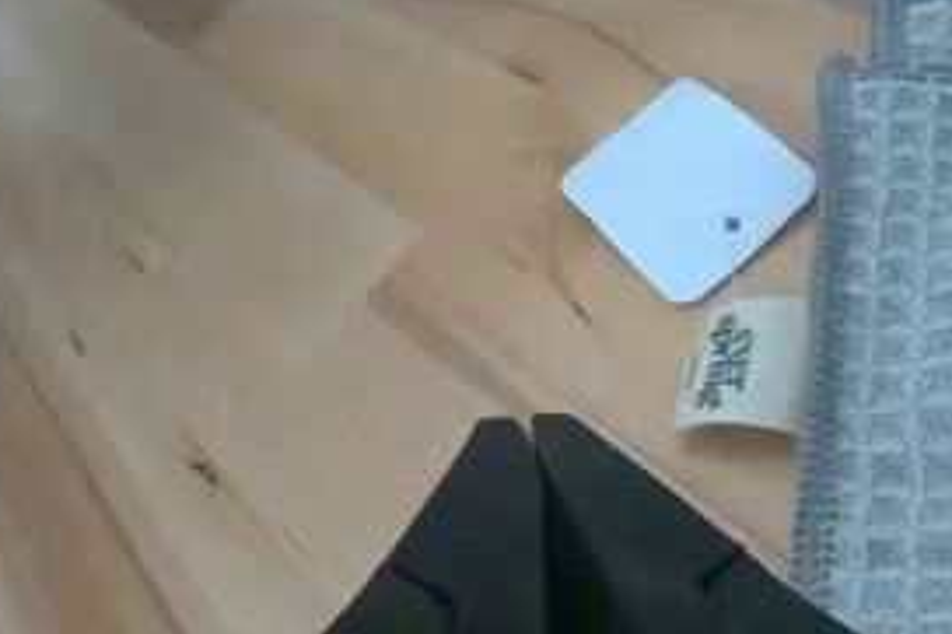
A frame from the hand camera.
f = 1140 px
Which way should the camera turn, left or right, for the small white tag located at (750,352) to still be visible after whatever is at the centre of the current view has left the frame?
Answer: Right
If a banner gradually covered the image from the bottom up, which of the white card located at (687,187) or the small white tag located at (750,352) would be hidden first?
Answer: The small white tag
Which would hide a larger part of the camera image when carried close to the lens, the small white tag located at (750,352) or the white card located at (687,187)?
Answer: The white card
Is the statement that the small white tag located at (750,352) outsizes the white card located at (687,187) in real life untrue?
Answer: Yes
